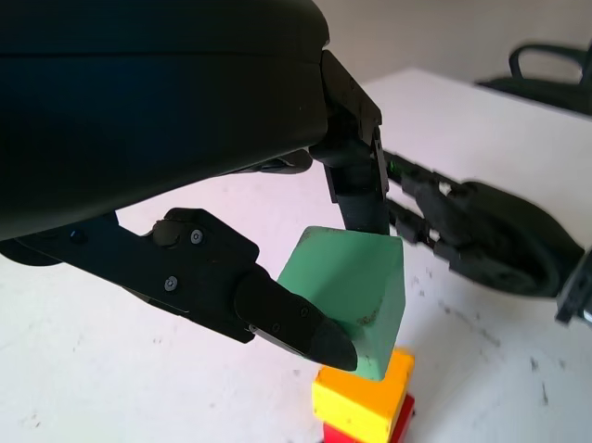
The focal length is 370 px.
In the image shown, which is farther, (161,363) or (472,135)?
(472,135)

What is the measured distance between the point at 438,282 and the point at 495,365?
101 mm

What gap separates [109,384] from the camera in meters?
0.33

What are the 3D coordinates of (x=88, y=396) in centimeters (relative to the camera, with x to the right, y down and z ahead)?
(-18.6, 15.7, 32.4)

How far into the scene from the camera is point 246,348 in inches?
13.90

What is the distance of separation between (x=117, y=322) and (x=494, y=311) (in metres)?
0.39

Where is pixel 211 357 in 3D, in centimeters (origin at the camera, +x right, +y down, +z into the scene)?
(-8.2, 13.1, 35.0)

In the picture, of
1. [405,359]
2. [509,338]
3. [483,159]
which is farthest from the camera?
[483,159]

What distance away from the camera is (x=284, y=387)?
31.7cm

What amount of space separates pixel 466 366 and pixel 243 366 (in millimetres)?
198

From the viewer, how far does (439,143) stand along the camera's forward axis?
62.3 cm

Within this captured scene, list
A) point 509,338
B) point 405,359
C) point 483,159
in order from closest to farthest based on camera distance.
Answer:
point 405,359 → point 509,338 → point 483,159

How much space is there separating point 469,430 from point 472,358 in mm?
64

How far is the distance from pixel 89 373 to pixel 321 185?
0.38 meters

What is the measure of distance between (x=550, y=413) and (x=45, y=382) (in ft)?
1.42

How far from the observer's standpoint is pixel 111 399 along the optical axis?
31.9 cm

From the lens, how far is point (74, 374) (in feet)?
1.12

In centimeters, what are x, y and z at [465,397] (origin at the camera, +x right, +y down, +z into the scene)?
(13.8, 14.3, 29.5)

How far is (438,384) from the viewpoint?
30.6cm

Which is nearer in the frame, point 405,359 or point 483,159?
point 405,359

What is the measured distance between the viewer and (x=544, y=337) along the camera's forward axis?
32.8 centimetres

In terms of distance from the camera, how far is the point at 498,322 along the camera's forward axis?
34.6 cm

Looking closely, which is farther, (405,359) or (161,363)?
(161,363)
